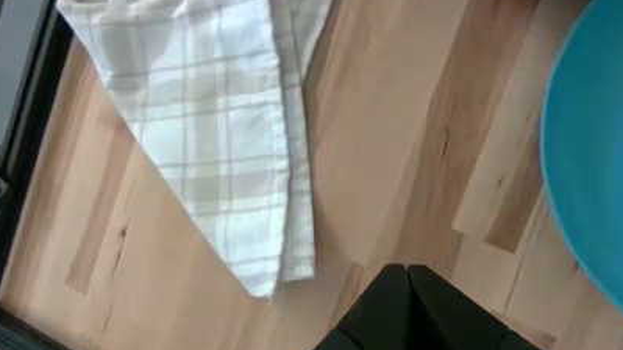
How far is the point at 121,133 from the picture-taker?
44.5cm

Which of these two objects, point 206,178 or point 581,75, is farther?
point 206,178

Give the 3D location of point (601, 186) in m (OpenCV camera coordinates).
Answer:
(0.180, 0.007, 0.295)

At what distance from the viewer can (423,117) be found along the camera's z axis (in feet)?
1.131

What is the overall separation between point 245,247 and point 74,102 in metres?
0.220

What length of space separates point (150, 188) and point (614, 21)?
359 millimetres

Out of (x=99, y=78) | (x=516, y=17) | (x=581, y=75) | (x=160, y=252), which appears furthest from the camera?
(x=99, y=78)

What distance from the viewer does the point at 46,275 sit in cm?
47.1

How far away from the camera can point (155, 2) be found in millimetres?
415

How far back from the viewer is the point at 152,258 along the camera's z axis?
42.7 cm

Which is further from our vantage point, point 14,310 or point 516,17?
point 14,310

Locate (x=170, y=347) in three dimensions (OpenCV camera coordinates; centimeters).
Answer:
(-11.3, 14.0, 41.6)

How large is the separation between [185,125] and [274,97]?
3.09 inches

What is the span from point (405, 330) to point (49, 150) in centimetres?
47.4

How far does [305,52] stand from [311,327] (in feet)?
0.661

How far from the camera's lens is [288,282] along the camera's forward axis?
14.88 inches

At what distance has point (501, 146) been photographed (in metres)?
0.323

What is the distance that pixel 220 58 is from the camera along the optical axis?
1.307 ft

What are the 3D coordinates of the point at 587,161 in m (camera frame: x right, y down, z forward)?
(0.171, -0.009, 0.296)

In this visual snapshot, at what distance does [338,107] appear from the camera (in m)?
0.370

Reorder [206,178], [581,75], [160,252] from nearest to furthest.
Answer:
1. [581,75]
2. [206,178]
3. [160,252]

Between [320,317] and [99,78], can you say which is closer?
[320,317]

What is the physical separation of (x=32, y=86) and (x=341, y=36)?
0.280m
